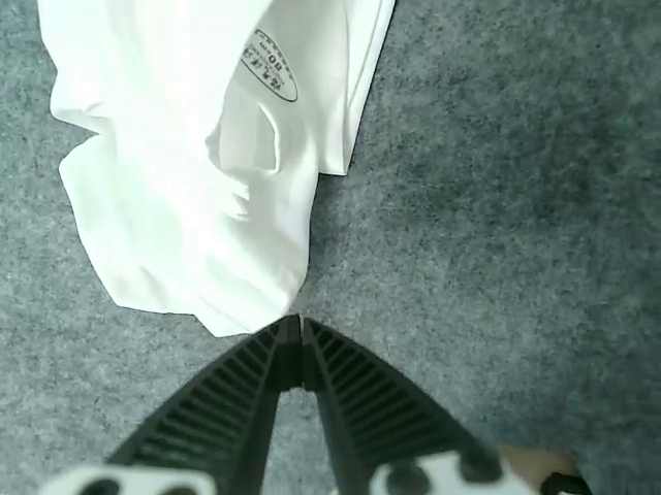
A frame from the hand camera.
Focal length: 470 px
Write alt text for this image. Black ribbed gripper fingers beside crumpled white fabric on a mottled grey surface.
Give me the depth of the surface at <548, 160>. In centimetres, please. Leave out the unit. 18.9
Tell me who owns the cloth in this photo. The photo doesn't show who owns the cloth, so I can't tell.
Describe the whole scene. A crumpled white piece of fabric with a printed oval mark lies on a speckled grey surface. The ribbed black fingers of a gripper reach in from the bottom edge, with their tips together near the fabric. Part of what looks like a person's hand or finger shows at the bottom, right of the gripper.
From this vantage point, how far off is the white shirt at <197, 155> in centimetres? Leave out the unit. 13.9
